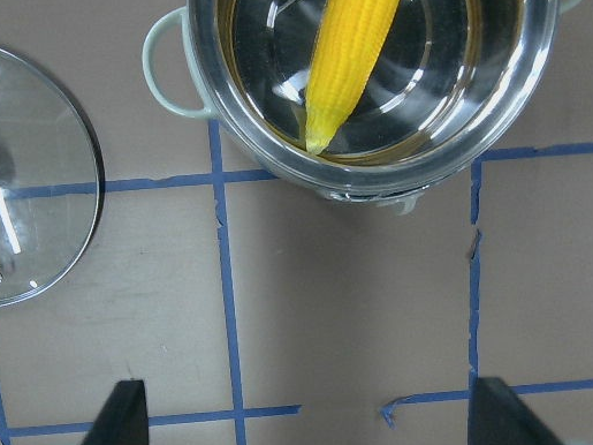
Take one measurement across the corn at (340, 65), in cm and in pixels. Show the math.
Actual size ~ 4.4 cm
Edges: (313, 57), (369, 74)
Size in the image = sqrt((369 - 313)**2 + (74 - 57)**2) = 59 px
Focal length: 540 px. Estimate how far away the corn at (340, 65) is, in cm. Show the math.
Distance from the camera = focal length * actual size / size in the image = 540 * 4.4 / 59 = 40.3 cm
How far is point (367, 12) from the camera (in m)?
0.38
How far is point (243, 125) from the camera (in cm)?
36.0
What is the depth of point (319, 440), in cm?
55.0
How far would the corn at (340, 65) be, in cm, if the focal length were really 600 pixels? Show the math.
Distance from the camera = focal length * actual size / size in the image = 600 * 4.4 / 59 = 44.7 cm
